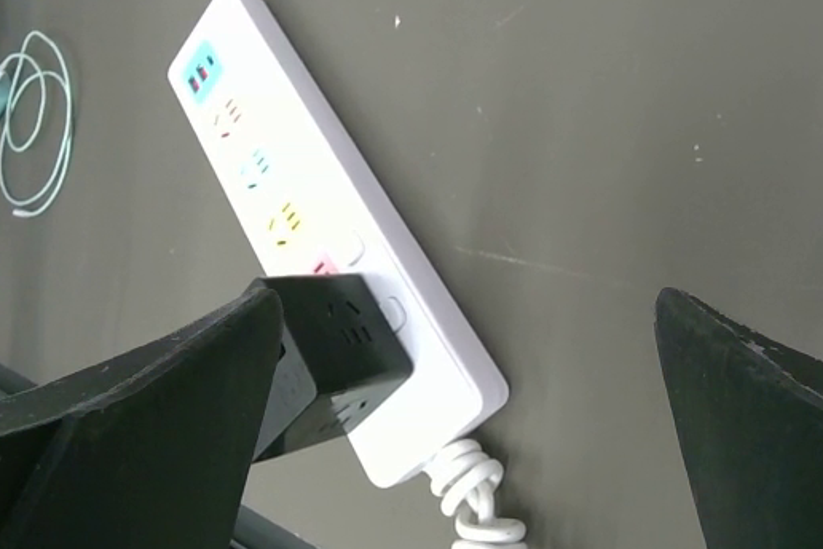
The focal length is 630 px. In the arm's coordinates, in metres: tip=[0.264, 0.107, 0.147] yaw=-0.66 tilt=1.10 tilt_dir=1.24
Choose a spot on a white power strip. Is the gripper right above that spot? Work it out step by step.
White power strip: pixel (311, 205)
Going straight down, the gripper lands at: (641, 302)
Error right in the image: about -0.165 m
Error up in the image: about 0.049 m
Image right, in the arm's axes = (cos(yaw), sin(yaw)) = (cos(-0.66), sin(-0.66)) = (0.790, -0.613)
Image up, in the arm's axes = (-sin(yaw), cos(yaw)) = (0.613, 0.790)
Move = error right * image right + error up * image up = -0.165 * (0.790, -0.613) + 0.049 * (0.613, 0.790) = (-0.100, 0.140) m
Target = tip + move = (0.264, 0.107) + (-0.100, 0.140) = (0.164, 0.247) m
Distance to move = sqrt((-0.100)^2 + 0.140^2) = 0.172 m
Lined up (within 0.02 m)? 0.172 >= 0.02, so no
